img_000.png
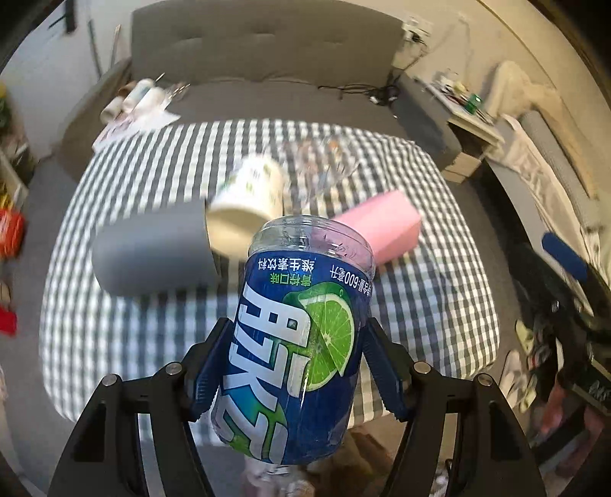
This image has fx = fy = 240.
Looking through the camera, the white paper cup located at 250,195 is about 0.168 metres away.
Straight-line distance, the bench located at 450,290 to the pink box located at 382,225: 0.140 metres.
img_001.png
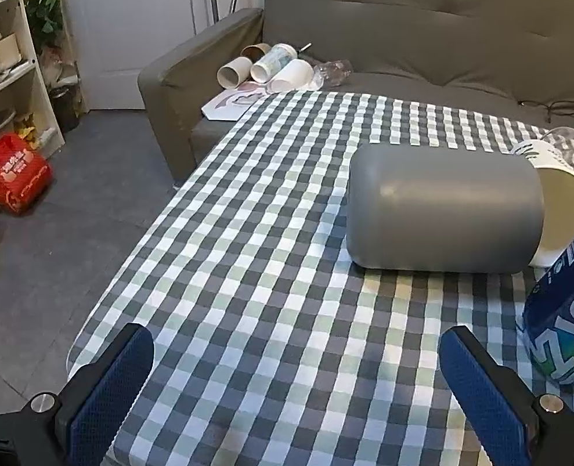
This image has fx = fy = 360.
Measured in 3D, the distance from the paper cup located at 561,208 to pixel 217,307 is 0.214 metres.
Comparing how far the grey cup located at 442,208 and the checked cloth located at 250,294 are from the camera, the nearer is the grey cup.
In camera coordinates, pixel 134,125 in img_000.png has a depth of 0.557 metres.
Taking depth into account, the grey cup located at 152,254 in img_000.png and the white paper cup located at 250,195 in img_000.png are 0.083 metres apart.
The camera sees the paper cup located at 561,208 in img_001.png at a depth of 0.171 metres.
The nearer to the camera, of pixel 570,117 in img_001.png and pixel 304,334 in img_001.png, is pixel 304,334 in img_001.png.
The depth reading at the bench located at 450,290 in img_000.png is 0.240 metres.
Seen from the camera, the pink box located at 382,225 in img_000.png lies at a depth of 0.191 metres.
